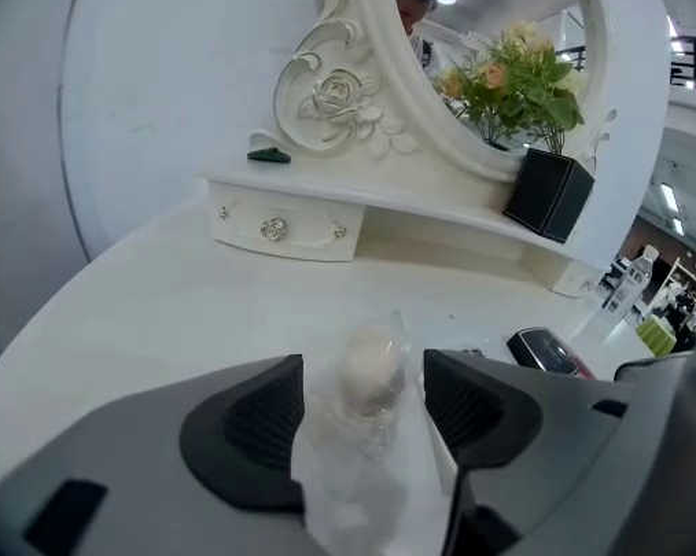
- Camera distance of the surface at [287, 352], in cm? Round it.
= 14
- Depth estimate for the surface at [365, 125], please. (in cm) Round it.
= 24
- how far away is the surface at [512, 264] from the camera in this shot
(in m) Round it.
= 0.36
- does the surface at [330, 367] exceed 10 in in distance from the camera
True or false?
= False
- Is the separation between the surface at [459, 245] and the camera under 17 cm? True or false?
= False
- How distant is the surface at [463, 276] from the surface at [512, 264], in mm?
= 192
